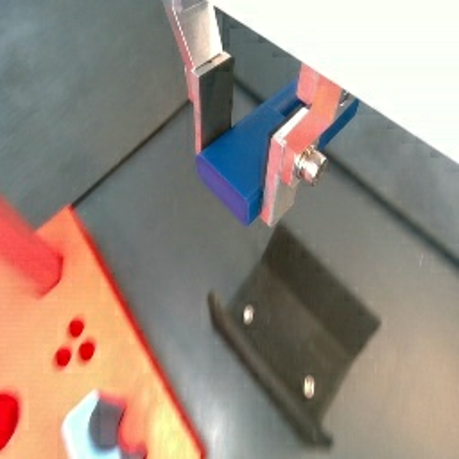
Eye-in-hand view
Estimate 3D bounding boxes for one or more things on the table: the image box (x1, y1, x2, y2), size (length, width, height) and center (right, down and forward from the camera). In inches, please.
1. black metal bracket: [208, 226, 380, 446]; [4.6, 4.2, 2.6]; [2.3, 2.6, 10.3] in

